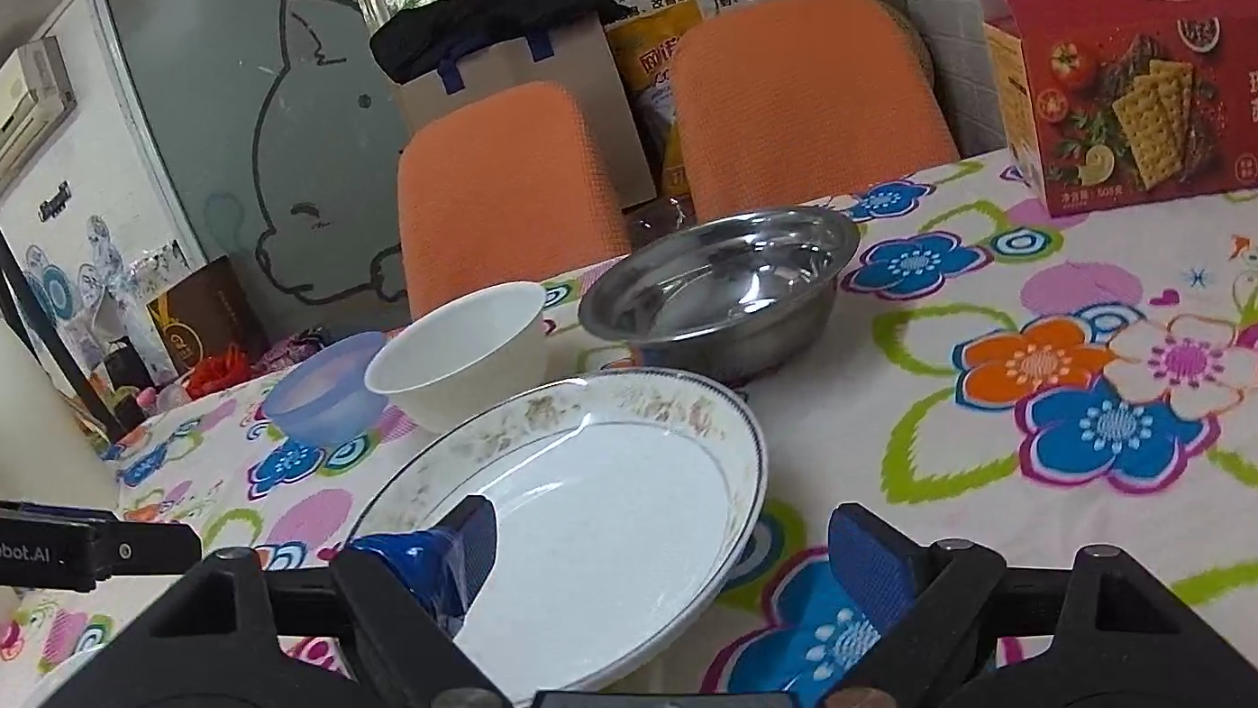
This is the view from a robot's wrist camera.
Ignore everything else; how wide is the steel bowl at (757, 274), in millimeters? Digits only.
113

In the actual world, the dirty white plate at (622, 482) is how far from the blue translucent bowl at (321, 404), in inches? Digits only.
8.3

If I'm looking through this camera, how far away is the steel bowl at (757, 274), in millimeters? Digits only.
354

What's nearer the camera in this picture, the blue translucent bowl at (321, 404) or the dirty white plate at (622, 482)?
dirty white plate

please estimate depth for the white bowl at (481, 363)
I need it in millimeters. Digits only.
320

